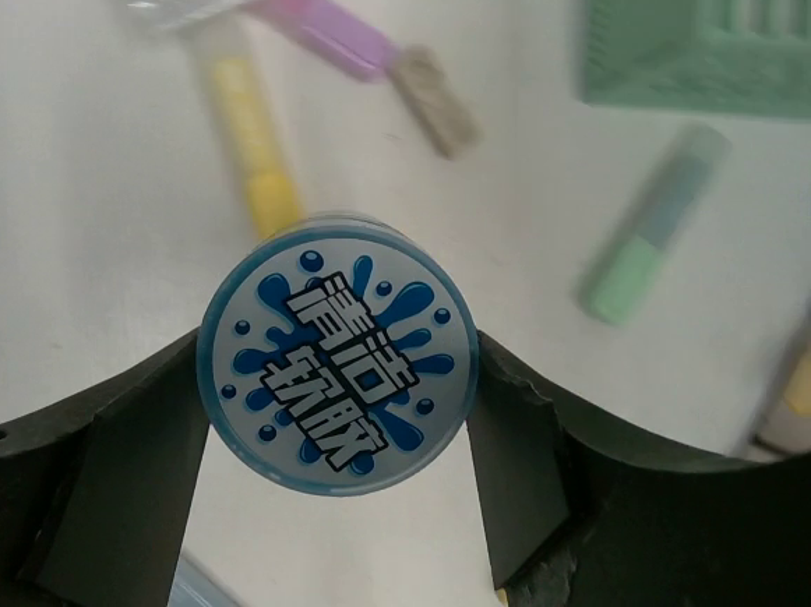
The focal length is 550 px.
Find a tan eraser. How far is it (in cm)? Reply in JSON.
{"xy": [432, 102], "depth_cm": 26.7}
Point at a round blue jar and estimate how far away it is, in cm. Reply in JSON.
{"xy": [339, 349], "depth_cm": 11.9}
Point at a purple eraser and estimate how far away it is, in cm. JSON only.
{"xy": [337, 32], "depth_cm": 25.4}
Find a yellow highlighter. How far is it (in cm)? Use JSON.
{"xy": [253, 147], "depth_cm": 25.9}
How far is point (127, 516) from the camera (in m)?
0.088
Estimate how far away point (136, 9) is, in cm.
25.0
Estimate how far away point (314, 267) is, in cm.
11.5
